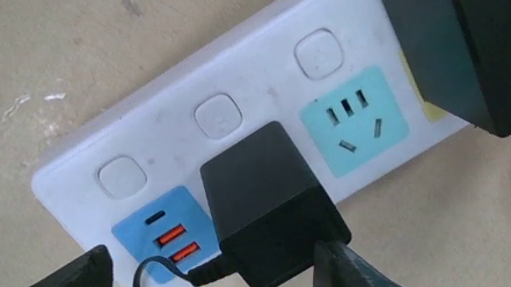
In the depth comparison of the white power strip seen at <305, 70> and the black plug seen at <274, 212>, the closer one is the black plug.
The black plug seen at <274, 212> is roughly 1.3 in across.
Between the black plug seen at <274, 212> and the white power strip seen at <305, 70>, the distance is 2.4 in.
